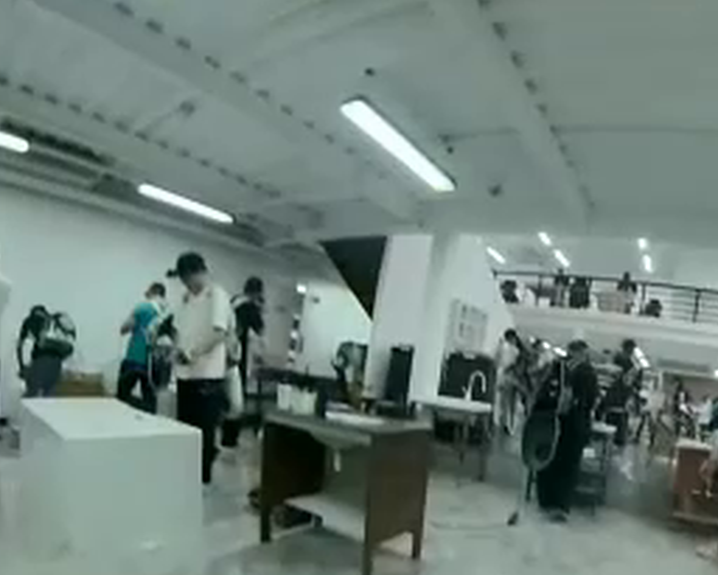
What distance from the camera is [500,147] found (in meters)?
3.26

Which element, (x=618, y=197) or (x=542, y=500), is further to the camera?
(x=618, y=197)

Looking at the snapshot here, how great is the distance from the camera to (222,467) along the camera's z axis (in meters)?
3.76

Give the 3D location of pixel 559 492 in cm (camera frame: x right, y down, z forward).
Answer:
(137.6, 148.0, 261.7)

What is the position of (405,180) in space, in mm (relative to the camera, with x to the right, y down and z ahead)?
(409, -1049, 4445)

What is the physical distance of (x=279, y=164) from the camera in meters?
4.56

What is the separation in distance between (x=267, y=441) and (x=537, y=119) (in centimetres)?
248.3

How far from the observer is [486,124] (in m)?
3.04

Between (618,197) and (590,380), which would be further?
(618,197)

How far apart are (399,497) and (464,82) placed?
243.1 centimetres

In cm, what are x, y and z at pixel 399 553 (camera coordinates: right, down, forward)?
(11.1, 140.1, 205.6)

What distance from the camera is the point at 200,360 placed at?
10.465 ft

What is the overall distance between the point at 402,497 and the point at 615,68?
2.51m

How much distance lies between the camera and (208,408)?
3.22m

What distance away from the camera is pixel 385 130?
2.93 meters

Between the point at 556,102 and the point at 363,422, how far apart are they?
2.21 meters

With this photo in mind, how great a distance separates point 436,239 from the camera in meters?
4.69

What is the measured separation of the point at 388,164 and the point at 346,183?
557mm

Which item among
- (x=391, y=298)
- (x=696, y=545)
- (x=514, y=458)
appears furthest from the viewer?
(x=391, y=298)

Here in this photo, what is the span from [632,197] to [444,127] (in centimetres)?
166.4

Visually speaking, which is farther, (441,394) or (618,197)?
(441,394)

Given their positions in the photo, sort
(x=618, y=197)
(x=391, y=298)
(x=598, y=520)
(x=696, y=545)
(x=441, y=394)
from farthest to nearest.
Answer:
1. (x=391, y=298)
2. (x=441, y=394)
3. (x=618, y=197)
4. (x=598, y=520)
5. (x=696, y=545)

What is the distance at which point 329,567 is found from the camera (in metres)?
1.88
